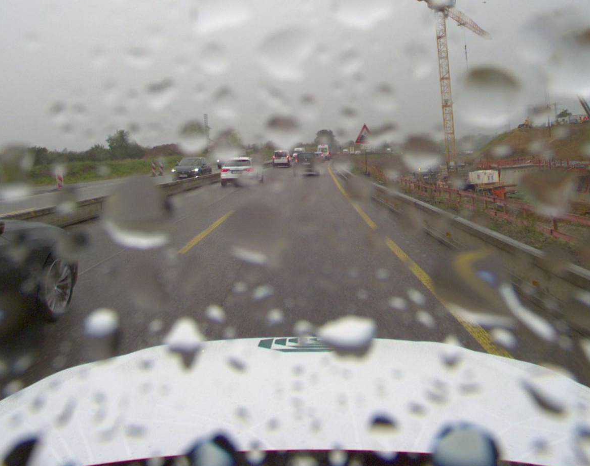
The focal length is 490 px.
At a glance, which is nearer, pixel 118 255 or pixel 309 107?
pixel 118 255

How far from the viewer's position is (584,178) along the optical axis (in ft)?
195

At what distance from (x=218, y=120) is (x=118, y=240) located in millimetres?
14316

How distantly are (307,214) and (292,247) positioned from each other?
458cm

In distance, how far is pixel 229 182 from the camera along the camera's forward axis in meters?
23.3

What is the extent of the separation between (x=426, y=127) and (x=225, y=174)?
11053mm

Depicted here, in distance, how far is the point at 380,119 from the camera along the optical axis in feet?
85.8

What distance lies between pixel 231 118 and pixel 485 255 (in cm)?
1745

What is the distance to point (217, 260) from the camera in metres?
7.22

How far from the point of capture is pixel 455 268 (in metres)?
6.53

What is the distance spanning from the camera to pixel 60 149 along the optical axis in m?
25.1

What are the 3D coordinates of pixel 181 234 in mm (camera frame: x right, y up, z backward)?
(-2198, -4, -9537)

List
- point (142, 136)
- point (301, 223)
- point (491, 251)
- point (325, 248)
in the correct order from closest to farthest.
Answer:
1. point (491, 251)
2. point (325, 248)
3. point (301, 223)
4. point (142, 136)

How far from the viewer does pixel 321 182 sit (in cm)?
2656

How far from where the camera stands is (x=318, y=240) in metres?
8.80

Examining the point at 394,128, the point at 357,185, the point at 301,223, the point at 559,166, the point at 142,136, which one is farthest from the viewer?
the point at 559,166

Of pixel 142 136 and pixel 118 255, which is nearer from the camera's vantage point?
pixel 118 255

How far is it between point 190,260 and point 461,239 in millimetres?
3823

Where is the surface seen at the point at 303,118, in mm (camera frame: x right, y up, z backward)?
(515, 7519, -31949)

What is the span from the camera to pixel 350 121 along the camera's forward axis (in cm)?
2644

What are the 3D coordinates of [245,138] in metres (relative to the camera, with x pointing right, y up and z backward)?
(-2.40, 4.39, -22.51)

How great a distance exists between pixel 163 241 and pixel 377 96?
1989cm

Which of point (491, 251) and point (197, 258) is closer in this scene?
point (491, 251)
